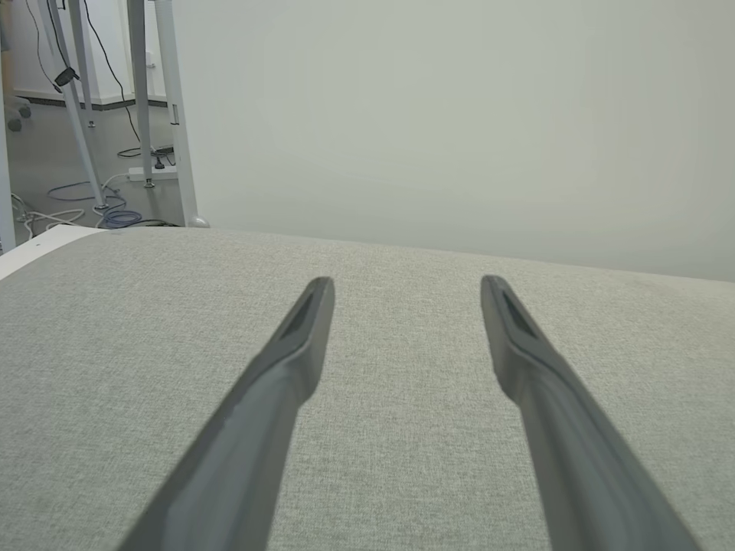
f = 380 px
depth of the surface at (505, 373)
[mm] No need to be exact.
81 mm
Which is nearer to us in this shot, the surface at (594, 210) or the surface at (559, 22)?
the surface at (559, 22)
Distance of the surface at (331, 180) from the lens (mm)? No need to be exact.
689 mm
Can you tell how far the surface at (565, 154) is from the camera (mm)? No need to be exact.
606 mm
